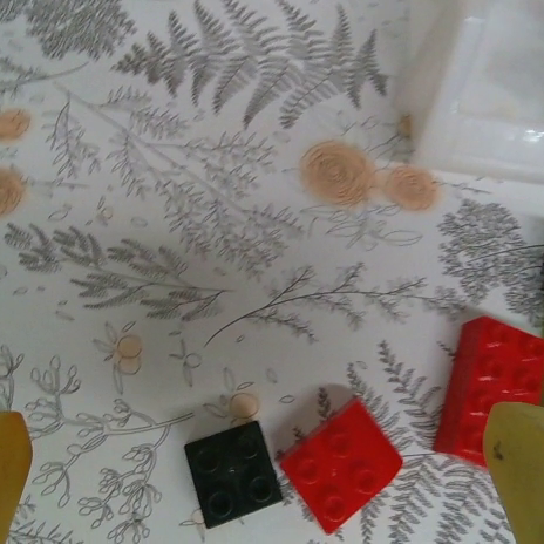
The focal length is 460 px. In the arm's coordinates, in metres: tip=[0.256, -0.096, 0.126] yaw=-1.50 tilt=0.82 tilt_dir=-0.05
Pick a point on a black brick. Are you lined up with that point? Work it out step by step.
Black brick: pixel (233, 474)
Going straight down, the gripper lands at: (226, 433)
Error right in the image ≈ 0.003 m
Error up in the image ≈ -0.015 m
Image right, in the arm's axes = (cos(yaw), sin(yaw)) = (cos(-1.50), sin(-1.50)) = (0.071, -0.997)
Image up, in the arm's axes = (-sin(yaw), cos(yaw)) = (0.997, 0.071)
Move = error right · image right + error up · image up = 0.003 · (0.071, -0.997) + (-0.015) · (0.997, 0.071) = (-0.015, -0.004) m
Target = tip + move = (0.256, -0.096) + (-0.015, -0.004) = (0.241, -0.100) m
Distance to move = √((-0.015)² + (-0.004)²) = 0.016 m
Lined up (within 0.02 m)? 0.016 < 0.02, so yes
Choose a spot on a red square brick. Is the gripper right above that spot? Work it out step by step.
Red square brick: pixel (340, 464)
Going straight down, the gripper lands at: (226, 433)
Error right in the image ≈ 0.046 m
Error up in the image ≈ -0.013 m
Image right, in the arm's axes = (cos(yaw), sin(yaw)) = (cos(-1.50), sin(-1.50)) = (0.071, -0.997)
Image up, in the arm's axes = (-sin(yaw), cos(yaw)) = (0.997, 0.071)
Move = error right · image right + error up · image up = 0.046 · (0.071, -0.997) + (-0.013) · (0.997, 0.071) = (-0.010, -0.047) m
Target = tip + move = (0.256, -0.096) + (-0.010, -0.047) = (0.246, -0.143) m
Distance to move = √((-0.010)² + (-0.047)²) = 0.048 m
Lined up (within 0.02 m)? 0.048 ≥ 0.02, so no
